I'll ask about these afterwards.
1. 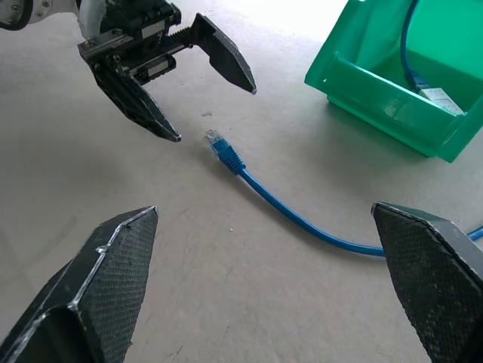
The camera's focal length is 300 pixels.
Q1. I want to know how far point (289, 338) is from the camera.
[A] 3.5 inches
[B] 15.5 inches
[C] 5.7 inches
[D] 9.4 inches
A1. C

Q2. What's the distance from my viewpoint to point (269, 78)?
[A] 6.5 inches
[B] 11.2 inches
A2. B

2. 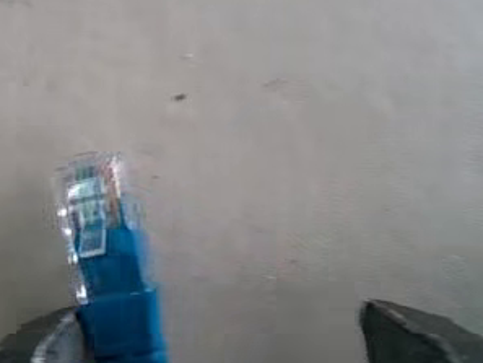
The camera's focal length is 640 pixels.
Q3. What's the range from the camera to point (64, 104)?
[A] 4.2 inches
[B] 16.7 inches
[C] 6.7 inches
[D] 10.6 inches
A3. A

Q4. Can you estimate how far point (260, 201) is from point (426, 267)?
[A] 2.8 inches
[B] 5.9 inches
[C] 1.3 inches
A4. C

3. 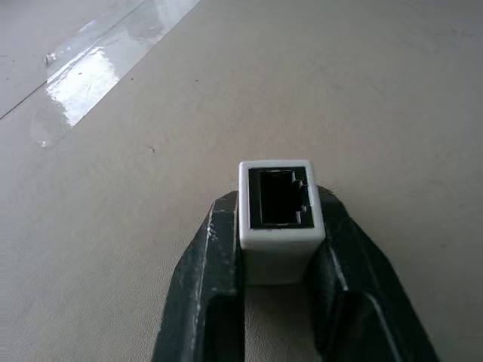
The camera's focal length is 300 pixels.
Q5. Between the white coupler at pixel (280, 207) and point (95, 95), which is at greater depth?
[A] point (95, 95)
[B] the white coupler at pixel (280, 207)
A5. A

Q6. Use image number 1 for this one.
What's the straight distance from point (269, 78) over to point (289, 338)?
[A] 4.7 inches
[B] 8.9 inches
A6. B

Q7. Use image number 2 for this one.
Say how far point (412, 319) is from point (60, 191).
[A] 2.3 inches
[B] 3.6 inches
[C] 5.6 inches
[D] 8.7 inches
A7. A

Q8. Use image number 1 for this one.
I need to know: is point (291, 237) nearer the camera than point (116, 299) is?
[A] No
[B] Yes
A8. A

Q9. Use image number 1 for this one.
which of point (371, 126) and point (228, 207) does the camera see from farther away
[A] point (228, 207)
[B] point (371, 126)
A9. B

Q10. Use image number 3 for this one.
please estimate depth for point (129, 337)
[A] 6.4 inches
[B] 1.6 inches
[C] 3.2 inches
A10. C

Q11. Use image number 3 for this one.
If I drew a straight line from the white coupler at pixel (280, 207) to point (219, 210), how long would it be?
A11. 0.7 inches.

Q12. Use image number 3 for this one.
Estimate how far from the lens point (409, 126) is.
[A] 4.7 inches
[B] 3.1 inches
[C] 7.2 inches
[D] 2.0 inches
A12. A

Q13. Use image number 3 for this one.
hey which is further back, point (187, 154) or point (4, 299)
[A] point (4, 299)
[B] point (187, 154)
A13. B

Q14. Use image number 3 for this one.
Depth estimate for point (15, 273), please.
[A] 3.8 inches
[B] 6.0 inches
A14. A

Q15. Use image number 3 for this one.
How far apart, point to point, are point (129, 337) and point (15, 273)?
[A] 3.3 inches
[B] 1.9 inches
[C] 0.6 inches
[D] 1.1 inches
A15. B

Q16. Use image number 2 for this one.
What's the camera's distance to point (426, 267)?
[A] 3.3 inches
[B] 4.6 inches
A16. B

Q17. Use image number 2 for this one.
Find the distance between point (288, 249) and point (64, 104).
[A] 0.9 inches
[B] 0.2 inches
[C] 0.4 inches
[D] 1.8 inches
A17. D

